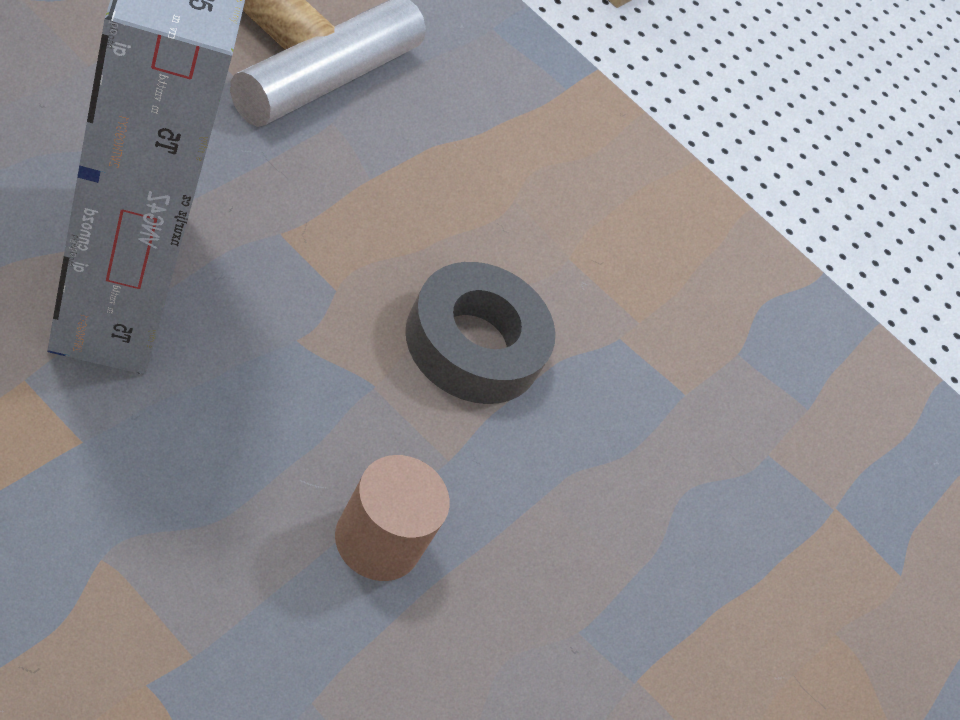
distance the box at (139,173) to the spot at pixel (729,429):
30.9 cm.
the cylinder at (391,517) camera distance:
53.0 cm.
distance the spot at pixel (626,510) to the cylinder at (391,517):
12.9 cm.
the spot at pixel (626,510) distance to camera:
61.5 cm.
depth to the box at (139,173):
48.0 cm.
